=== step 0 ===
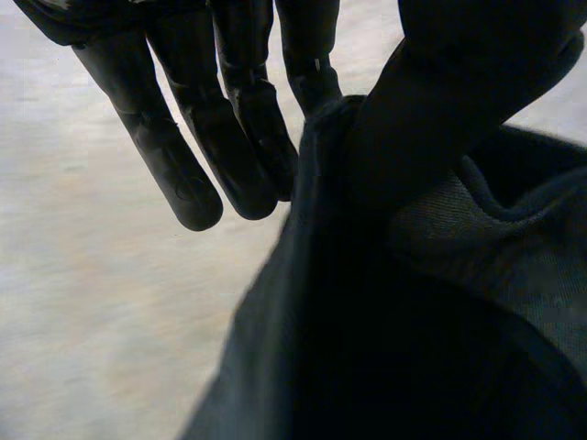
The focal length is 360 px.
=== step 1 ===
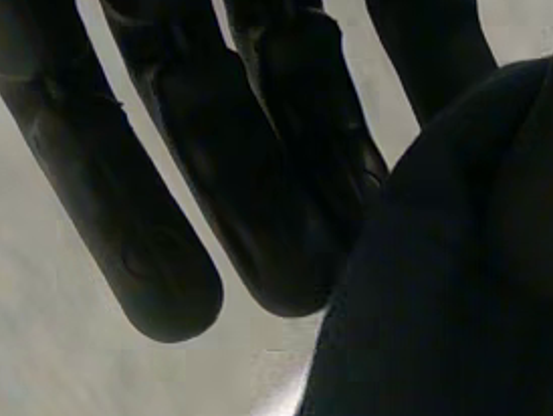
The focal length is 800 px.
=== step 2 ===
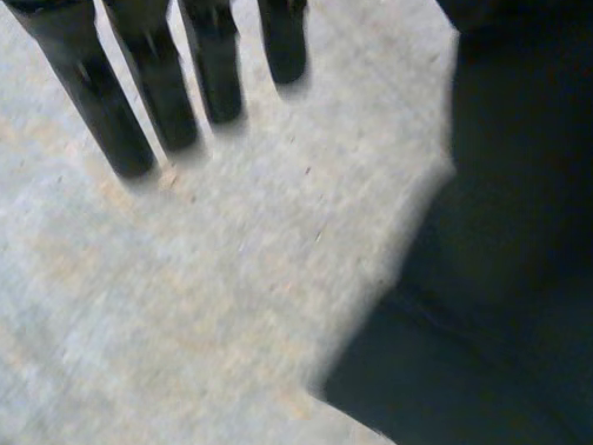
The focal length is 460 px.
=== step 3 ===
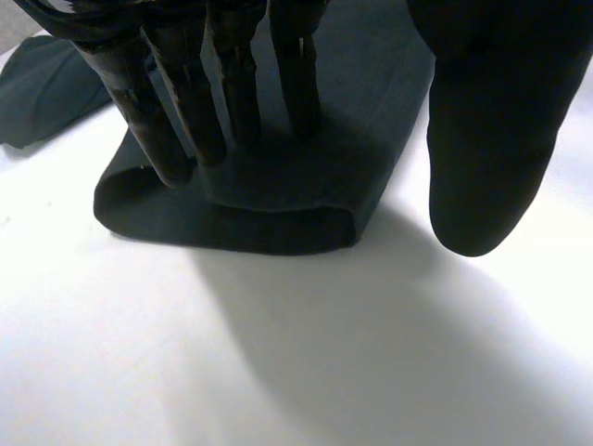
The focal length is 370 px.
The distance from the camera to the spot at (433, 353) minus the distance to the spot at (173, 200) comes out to -63 millimetres.
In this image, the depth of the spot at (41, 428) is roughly 151 millimetres.
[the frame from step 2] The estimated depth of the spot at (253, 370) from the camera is 468 millimetres.
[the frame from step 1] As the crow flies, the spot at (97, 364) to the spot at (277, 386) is 146 millimetres.
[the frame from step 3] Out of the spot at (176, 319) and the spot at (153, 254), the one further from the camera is the spot at (153, 254).
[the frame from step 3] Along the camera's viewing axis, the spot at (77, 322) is 177 millimetres out.
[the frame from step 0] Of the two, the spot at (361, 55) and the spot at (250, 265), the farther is the spot at (361, 55).
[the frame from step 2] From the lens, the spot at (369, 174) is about 490 millimetres away.
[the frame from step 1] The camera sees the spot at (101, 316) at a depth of 624 millimetres.
